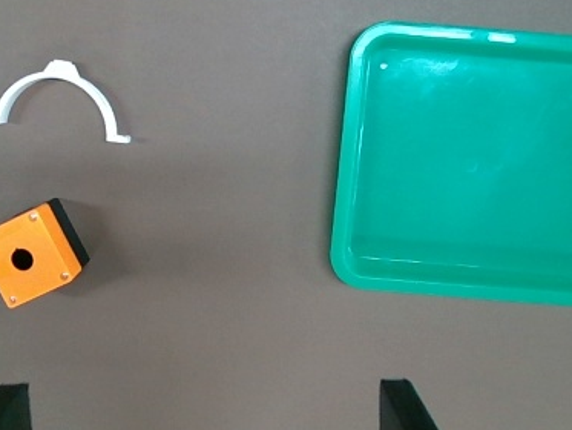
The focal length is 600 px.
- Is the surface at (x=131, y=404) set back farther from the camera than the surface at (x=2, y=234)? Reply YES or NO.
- YES
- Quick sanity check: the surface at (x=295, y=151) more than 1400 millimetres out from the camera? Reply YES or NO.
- NO
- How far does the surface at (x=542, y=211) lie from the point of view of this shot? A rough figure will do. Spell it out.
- Six hundred twenty-six millimetres
